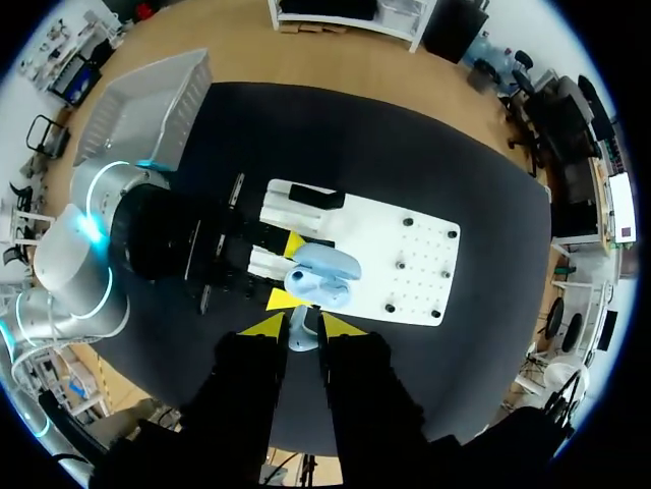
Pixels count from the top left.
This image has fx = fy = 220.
**Question:** Tell me how far into the scene pixel column 205, row 317 sits, measured from the camera. Answer in mm. Reply in plain English.
**Answer:** The range from the camera to pixel column 205, row 317 is 281 millimetres.

**Question:** Tell me how far into the scene pixel column 189, row 99 sits, measured from the camera. Answer in mm. Reply in plain English.
**Answer:** The range from the camera to pixel column 189, row 99 is 260 millimetres.

**Question:** Tell me how far into the scene pixel column 303, row 247 sits, measured from the camera. Answer in mm. Reply in plain English.
**Answer:** The range from the camera to pixel column 303, row 247 is 142 millimetres.

**Question:** Tell me how far into the scene pixel column 180, row 166 sits, measured from the camera. Answer in mm. Reply in plain English.
**Answer:** The range from the camera to pixel column 180, row 166 is 296 millimetres.

**Question:** Tell me how far into the scene pixel column 374, row 103 sits, measured from the camera. Answer in mm. Reply in plain English.
**Answer:** The range from the camera to pixel column 374, row 103 is 299 millimetres.

